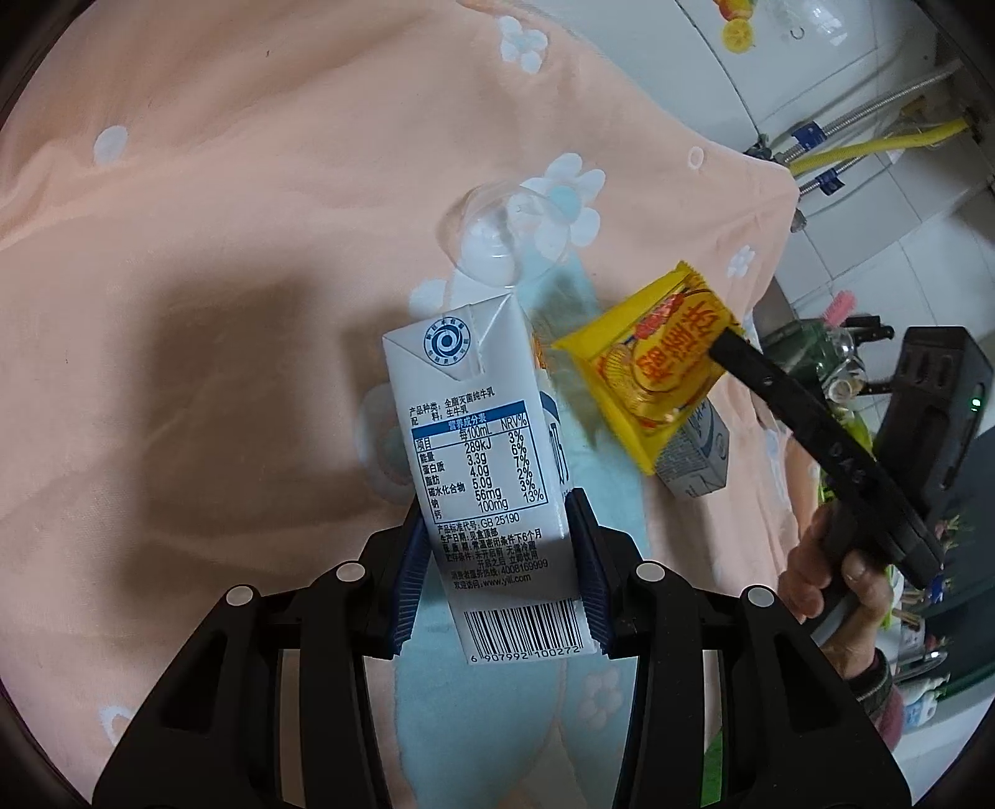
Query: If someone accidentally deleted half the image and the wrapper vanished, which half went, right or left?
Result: right
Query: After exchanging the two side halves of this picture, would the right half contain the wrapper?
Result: no
